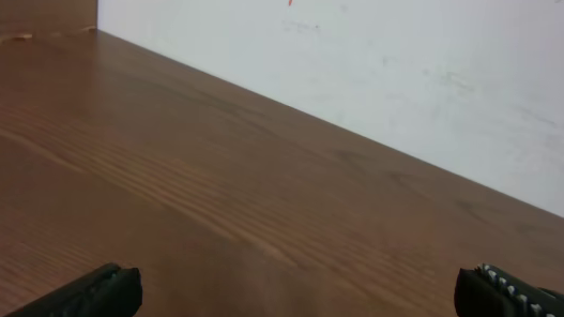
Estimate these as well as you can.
Q: Could you figure out which of the surface at column 122, row 229 and the surface at column 416, row 76 is farther away?
a: the surface at column 416, row 76
b: the surface at column 122, row 229
A: a: the surface at column 416, row 76
Q: Could you figure out which of the surface at column 69, row 181 and the surface at column 562, row 238 is farther away?
a: the surface at column 69, row 181
b: the surface at column 562, row 238
A: b: the surface at column 562, row 238
Q: Could you figure out which of the surface at column 124, row 254 and the surface at column 346, row 179 is farther away?
a: the surface at column 124, row 254
b: the surface at column 346, row 179
A: b: the surface at column 346, row 179
Q: What is the distance between the camera and the surface at column 252, row 262?
a: 310 millimeters
b: 1082 millimeters
c: 166 millimeters
d: 579 millimeters
A: a: 310 millimeters
Q: Calculate the distance from the surface at column 346, row 179 to the surface at column 252, row 262.
a: 429 millimeters
b: 1771 millimeters
c: 872 millimeters
d: 211 millimeters
A: d: 211 millimeters
Q: Work out how far the surface at column 416, row 76 is from the surface at column 124, row 254.
a: 1999 millimeters
b: 479 millimeters
c: 979 millimeters
A: b: 479 millimeters
